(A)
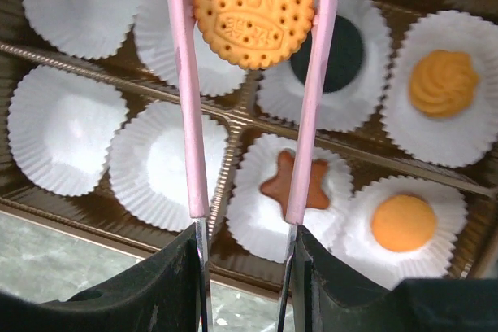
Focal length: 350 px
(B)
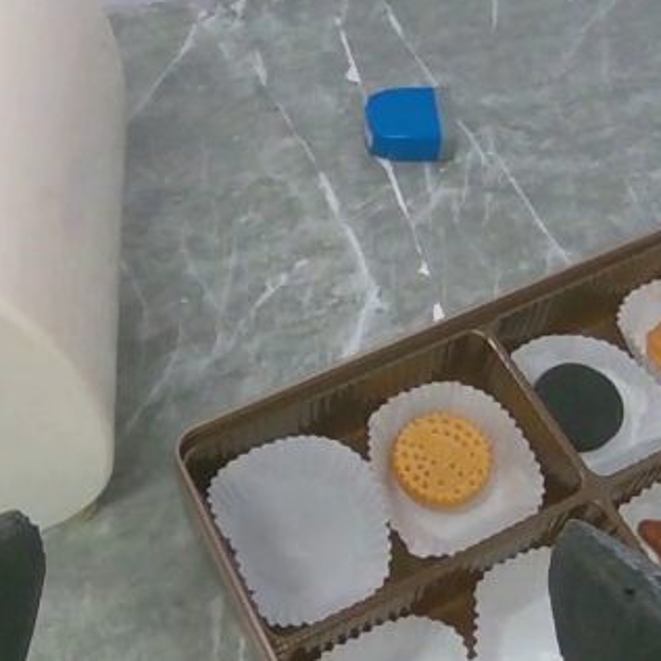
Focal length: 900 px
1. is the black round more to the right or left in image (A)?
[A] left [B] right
[B]
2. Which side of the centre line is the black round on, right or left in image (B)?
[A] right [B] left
[A]
